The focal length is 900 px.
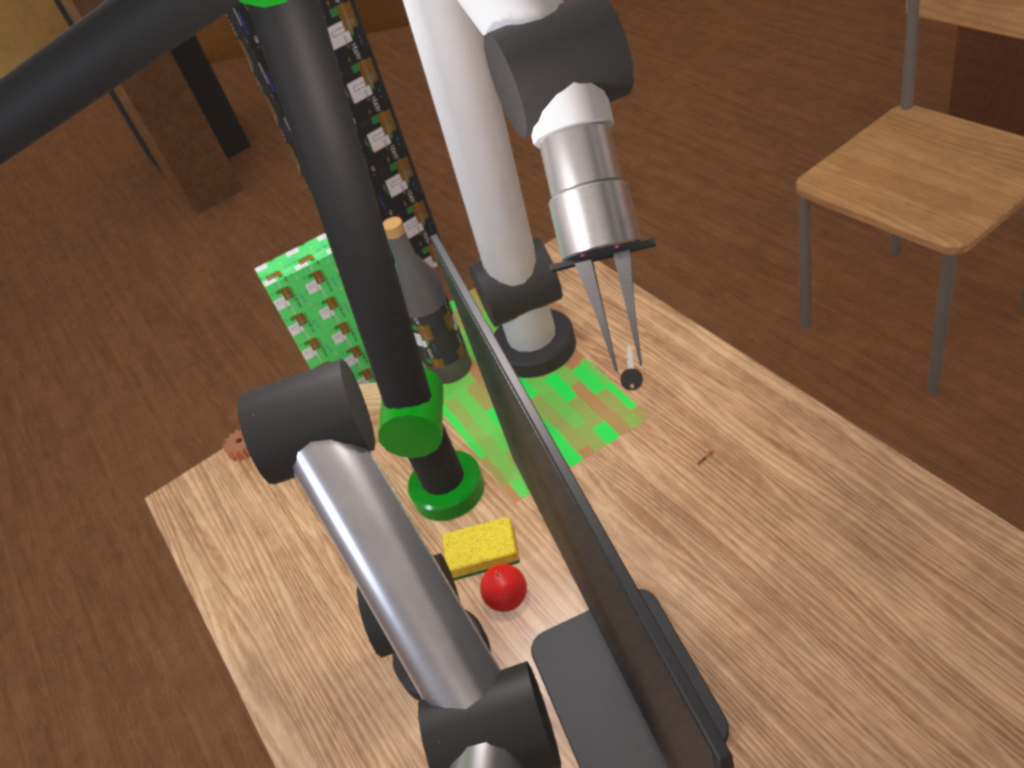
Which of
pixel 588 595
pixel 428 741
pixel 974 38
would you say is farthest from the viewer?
pixel 974 38

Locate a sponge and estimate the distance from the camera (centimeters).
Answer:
[480, 548], 120.7 centimeters

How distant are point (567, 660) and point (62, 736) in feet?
5.188

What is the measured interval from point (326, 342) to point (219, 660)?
1.092 m

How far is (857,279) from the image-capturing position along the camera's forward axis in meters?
2.510

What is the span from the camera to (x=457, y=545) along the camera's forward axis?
1220mm

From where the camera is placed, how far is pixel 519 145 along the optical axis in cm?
344.6

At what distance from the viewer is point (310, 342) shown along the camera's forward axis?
1.409 metres

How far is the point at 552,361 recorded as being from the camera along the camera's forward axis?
1.427 meters

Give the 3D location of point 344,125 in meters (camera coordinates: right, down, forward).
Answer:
(-0.165, -0.255, 0.885)

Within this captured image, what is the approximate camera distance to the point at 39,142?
4.598 meters

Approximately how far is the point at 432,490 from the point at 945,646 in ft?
2.199

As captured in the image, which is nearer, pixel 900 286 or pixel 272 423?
pixel 272 423

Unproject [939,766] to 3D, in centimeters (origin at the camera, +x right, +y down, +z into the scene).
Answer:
(43.6, 39.0, 91.6)

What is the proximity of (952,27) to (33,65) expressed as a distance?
3345 mm

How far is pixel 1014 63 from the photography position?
8.076 ft

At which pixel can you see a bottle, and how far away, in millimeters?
[428,309], 1375 millimeters

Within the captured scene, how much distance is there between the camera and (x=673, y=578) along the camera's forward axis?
1.137 metres

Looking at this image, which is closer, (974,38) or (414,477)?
(414,477)
